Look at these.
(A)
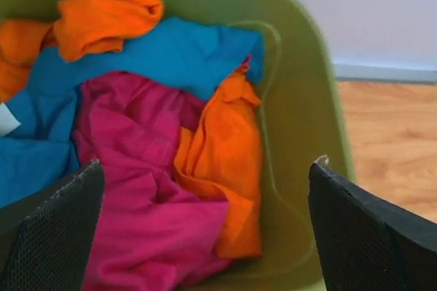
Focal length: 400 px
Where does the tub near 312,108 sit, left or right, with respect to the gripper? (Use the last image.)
Right
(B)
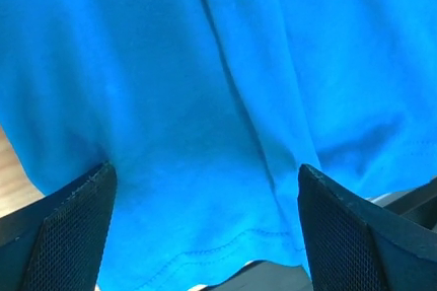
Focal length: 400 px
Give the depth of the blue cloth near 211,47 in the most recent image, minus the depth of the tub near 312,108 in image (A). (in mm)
-240 mm
